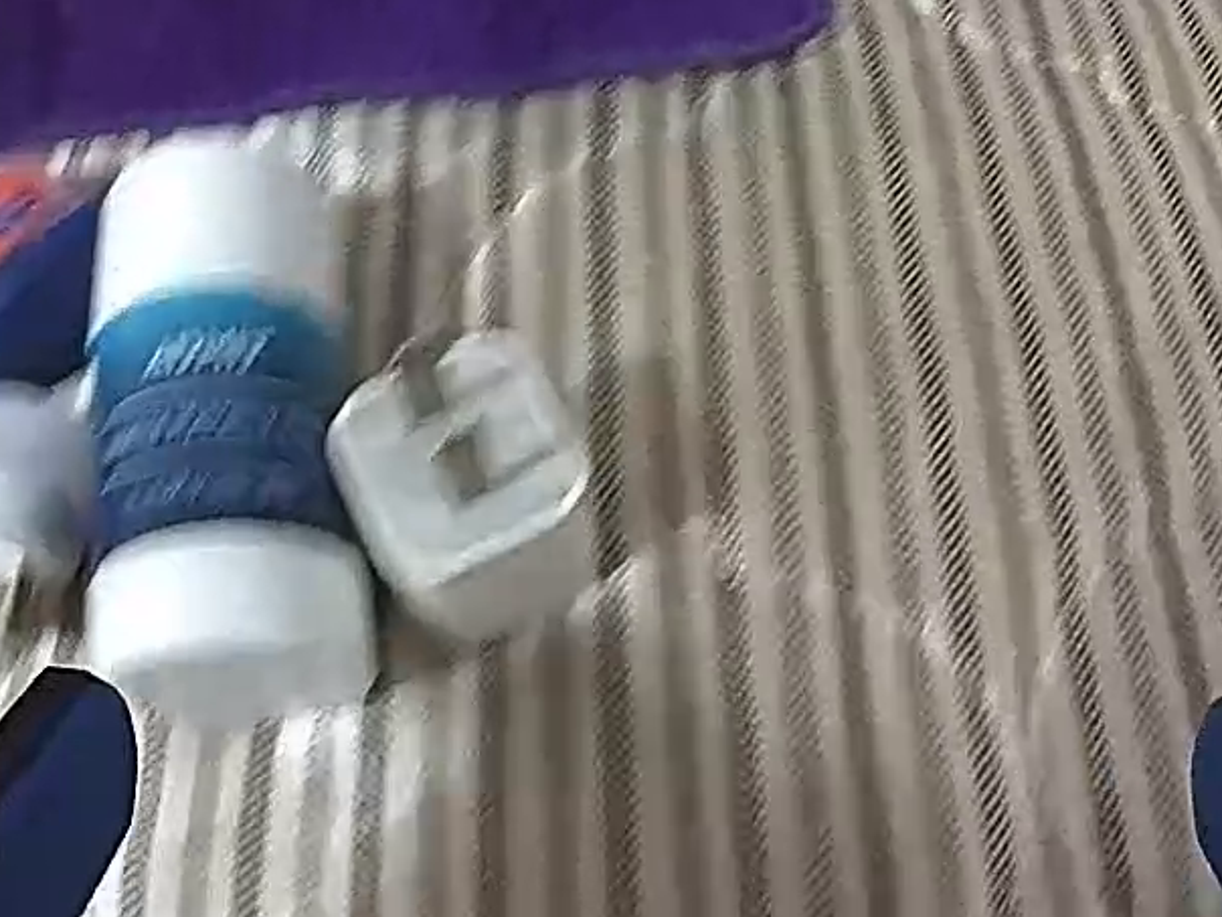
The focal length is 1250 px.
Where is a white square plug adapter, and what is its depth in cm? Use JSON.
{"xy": [462, 498], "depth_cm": 14.3}
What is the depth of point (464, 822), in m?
0.15
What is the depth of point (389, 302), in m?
0.19
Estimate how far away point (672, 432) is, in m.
0.18
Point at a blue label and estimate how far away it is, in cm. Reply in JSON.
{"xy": [219, 448], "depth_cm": 14.3}
